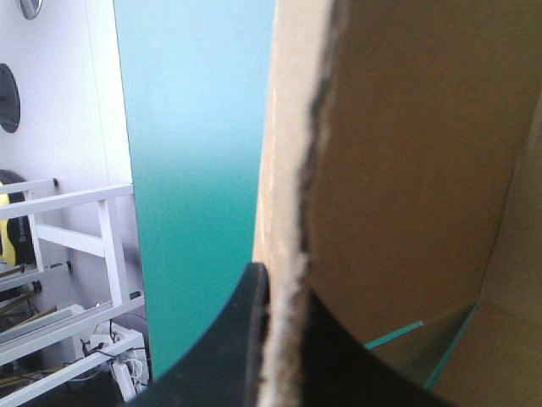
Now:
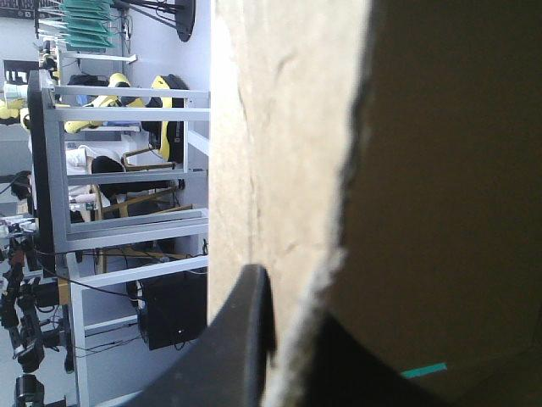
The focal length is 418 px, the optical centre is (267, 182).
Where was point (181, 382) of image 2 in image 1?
on the gripper
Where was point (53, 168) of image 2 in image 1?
out of view
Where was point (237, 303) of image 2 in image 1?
on the gripper
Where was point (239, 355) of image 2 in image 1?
on the gripper
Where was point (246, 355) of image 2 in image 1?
on the gripper
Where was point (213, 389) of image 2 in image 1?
on the gripper
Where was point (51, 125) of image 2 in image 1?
out of view
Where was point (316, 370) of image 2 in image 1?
on the gripper
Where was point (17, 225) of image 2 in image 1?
out of view
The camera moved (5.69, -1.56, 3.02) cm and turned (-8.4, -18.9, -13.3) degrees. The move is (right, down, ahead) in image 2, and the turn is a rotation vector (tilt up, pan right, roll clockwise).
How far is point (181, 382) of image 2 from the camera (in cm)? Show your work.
Match in image 1: it moves with the camera, so can't triangulate
Depth by eye ~ 6.5 cm
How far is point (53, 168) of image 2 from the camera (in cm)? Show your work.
Match in image 1: out of view, so can't triangulate
Depth by eye ~ 139.2 cm
